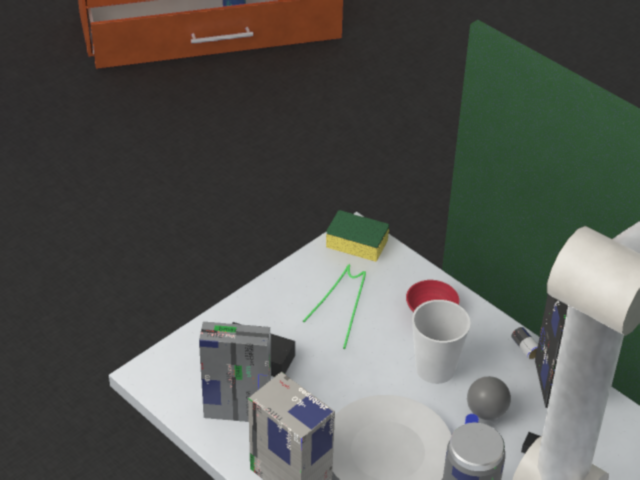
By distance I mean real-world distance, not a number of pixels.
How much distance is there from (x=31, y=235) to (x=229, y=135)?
0.60 m

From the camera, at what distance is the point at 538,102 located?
2334mm

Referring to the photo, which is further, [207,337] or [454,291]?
[454,291]

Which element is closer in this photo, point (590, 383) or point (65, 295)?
point (590, 383)

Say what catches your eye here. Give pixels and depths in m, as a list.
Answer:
- battery (525, 342): 2.139 m
- ball (488, 398): 2.009 m

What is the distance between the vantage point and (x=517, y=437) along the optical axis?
2031mm

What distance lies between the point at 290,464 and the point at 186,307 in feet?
3.97

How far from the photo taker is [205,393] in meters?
2.00

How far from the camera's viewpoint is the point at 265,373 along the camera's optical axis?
1960mm

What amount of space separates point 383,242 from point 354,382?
11.90 inches

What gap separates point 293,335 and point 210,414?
21.3cm

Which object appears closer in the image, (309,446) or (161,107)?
(309,446)

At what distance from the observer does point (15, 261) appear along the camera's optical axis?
3.15 m

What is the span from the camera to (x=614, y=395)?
82.45 inches

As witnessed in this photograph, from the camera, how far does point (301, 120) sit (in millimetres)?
3550

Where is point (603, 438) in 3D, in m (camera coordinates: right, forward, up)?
(0.427, 2.033, -0.299)

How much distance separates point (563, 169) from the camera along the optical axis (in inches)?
93.27

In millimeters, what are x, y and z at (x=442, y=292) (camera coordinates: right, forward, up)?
(203, 2232, -87)
